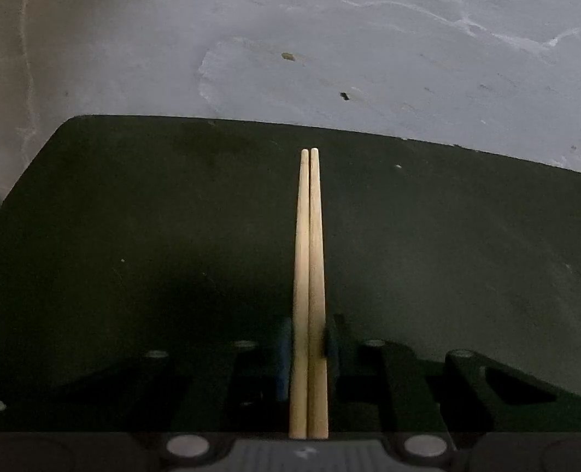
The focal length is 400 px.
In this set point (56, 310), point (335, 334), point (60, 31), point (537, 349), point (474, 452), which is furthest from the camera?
point (60, 31)

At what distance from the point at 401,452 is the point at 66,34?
0.960ft

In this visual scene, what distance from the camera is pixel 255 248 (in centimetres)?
19.8

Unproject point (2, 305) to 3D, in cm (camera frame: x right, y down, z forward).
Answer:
(-16.1, 4.0, 18.3)

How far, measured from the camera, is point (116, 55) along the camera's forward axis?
0.23 metres

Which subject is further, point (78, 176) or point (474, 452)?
point (78, 176)

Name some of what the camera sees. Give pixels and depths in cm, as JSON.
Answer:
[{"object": "dark mat", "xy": [138, 233], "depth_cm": 20.7}]

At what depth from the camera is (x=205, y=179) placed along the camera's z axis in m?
0.23

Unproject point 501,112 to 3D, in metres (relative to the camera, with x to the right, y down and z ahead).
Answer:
(0.123, -0.072, 0.208)

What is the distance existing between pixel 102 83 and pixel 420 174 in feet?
0.73

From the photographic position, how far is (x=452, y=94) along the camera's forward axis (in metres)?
0.21

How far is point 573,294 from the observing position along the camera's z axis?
0.562ft

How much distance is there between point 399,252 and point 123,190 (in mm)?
160

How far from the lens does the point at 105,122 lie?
0.874 ft

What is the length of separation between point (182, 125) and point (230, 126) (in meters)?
0.03

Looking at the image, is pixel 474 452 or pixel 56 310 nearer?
pixel 474 452

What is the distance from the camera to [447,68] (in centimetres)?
19.6

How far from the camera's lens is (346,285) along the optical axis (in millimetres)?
184
